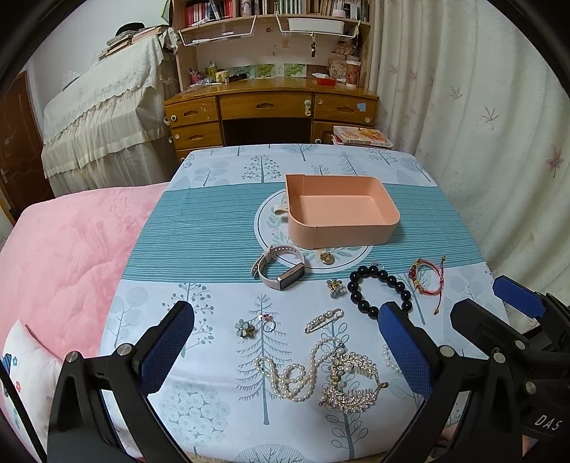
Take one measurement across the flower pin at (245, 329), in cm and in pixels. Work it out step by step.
Physical span ≈ 2.7 cm
Endpoints: (234, 325), (255, 333)
Span in the image = √((255 - 234)² + (333 - 325)²) = 22 px
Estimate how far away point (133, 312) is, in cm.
25.4
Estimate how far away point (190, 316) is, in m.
0.10
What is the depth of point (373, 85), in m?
0.94
